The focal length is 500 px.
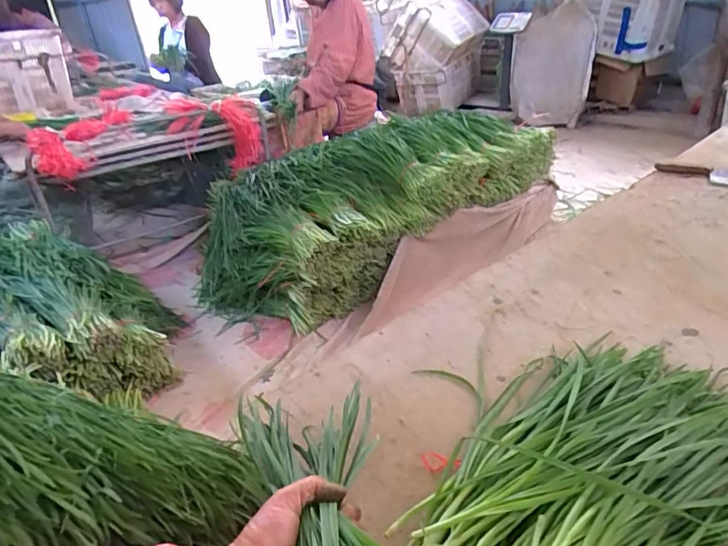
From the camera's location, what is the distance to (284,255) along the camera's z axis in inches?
55.89

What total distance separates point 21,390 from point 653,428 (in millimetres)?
803

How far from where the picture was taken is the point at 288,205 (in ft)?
4.779

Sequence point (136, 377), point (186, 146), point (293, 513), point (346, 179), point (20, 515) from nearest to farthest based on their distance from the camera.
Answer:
point (293, 513) → point (20, 515) → point (136, 377) → point (346, 179) → point (186, 146)

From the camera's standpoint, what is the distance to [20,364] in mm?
951

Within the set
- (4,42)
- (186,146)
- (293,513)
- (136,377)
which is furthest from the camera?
(4,42)

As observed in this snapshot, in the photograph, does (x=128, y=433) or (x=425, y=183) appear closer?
(x=128, y=433)

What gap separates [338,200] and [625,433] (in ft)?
3.546

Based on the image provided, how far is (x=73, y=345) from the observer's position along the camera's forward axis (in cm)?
105.9

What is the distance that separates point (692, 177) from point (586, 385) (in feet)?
2.737

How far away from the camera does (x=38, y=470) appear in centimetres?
59.6

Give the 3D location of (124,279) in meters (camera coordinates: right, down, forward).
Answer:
(-0.676, 0.018, 1.417)

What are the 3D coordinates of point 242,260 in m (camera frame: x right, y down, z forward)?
(-0.354, -0.036, 1.462)

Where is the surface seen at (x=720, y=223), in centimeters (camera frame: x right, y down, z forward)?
(67.5, -9.3, 95.0)

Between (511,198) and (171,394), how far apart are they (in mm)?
1182

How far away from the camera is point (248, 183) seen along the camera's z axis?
5.162ft

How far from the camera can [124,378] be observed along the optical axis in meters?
1.130

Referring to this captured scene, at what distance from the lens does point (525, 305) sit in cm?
76.4

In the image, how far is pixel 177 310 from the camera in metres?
1.531

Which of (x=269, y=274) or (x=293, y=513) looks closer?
(x=293, y=513)

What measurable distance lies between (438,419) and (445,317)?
205 millimetres

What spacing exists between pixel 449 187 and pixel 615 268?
0.692 meters

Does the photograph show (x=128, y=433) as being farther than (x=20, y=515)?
Yes
